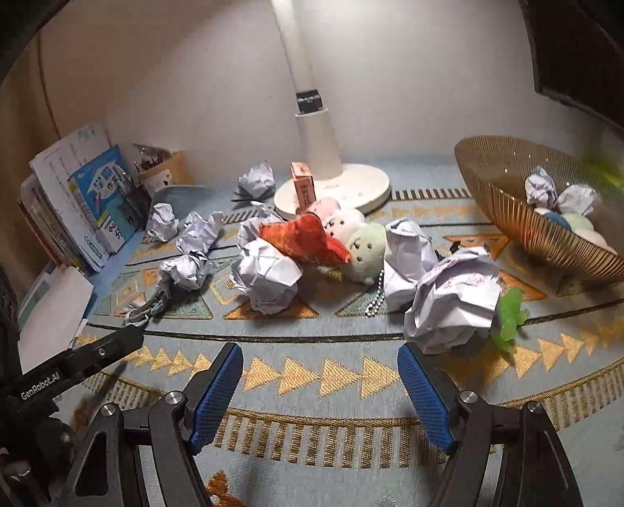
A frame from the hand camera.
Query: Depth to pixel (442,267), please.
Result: 4.7 in
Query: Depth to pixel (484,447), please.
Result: 1.6 in
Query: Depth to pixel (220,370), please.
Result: 3.4 in
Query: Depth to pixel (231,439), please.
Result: 4.8 in
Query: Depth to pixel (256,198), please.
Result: 15.0 in
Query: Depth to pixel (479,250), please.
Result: 4.9 in
